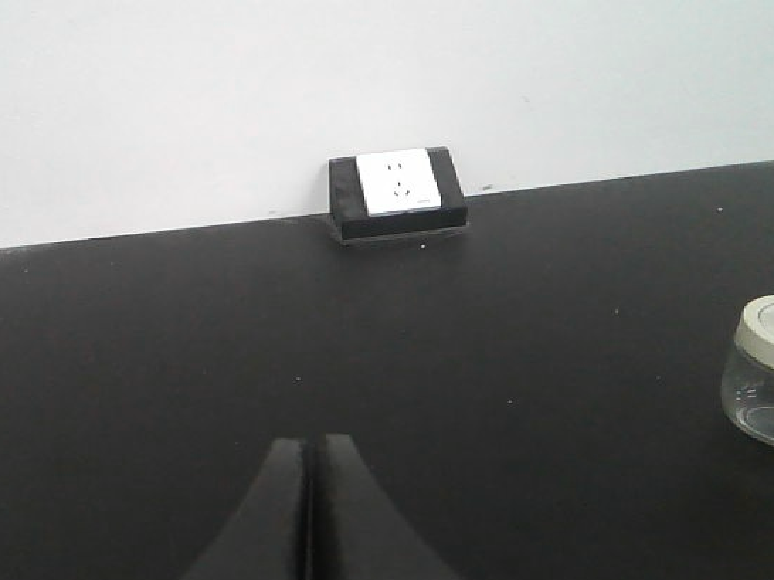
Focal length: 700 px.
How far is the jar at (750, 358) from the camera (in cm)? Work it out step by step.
Actual size ≈ 8.6 cm
Endpoints: (750, 302), (750, 434)
Size in the image = 434 − 302 = 132 px
Depth = focal length × actual size ÷ size in the image = 700 × 8.6 ÷ 132 = 45.6 cm
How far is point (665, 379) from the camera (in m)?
0.531
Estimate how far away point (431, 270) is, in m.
0.714
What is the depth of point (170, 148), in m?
0.804
